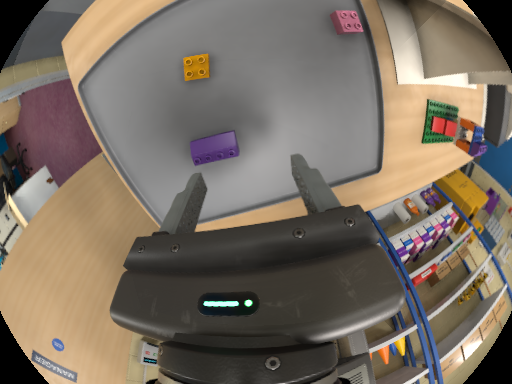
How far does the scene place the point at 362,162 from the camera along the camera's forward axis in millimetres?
249

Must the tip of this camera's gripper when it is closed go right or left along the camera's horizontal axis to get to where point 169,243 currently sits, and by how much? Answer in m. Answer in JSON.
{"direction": "left", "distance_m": 0.030}

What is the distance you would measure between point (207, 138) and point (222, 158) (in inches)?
1.35

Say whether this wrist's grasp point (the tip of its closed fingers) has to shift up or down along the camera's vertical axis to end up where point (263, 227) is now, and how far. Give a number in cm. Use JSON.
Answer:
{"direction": "down", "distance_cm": 3.1}

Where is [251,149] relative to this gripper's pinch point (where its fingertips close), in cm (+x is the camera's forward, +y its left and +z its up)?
(8.2, -0.2, 4.2)

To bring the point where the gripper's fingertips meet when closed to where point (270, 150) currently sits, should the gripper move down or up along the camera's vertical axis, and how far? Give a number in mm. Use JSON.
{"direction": "up", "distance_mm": 41}

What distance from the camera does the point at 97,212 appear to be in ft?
2.48

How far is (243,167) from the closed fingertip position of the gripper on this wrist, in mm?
101

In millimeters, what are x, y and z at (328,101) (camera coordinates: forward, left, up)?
(193, -98, 122)

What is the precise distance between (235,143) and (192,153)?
0.198 feet

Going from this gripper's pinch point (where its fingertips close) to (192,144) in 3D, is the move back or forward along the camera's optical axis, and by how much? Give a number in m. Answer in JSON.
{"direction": "forward", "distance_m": 0.063}

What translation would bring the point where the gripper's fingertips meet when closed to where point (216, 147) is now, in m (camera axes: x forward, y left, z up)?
(0.060, 0.043, 0.040)

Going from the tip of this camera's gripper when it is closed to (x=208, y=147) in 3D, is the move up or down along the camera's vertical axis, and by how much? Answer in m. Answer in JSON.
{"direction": "up", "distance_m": 0.041}

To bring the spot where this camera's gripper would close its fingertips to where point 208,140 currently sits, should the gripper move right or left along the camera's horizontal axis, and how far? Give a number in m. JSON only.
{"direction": "left", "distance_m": 0.054}

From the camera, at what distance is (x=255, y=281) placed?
4.7 centimetres

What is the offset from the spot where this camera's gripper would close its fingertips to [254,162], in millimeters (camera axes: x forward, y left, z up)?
(94, -6, 26)

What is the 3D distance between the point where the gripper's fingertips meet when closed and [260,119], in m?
0.10

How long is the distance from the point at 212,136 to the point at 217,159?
0.104 ft

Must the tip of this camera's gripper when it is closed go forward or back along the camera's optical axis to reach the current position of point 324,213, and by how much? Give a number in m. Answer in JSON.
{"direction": "back", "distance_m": 0.087}

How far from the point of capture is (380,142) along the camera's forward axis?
0.728 feet
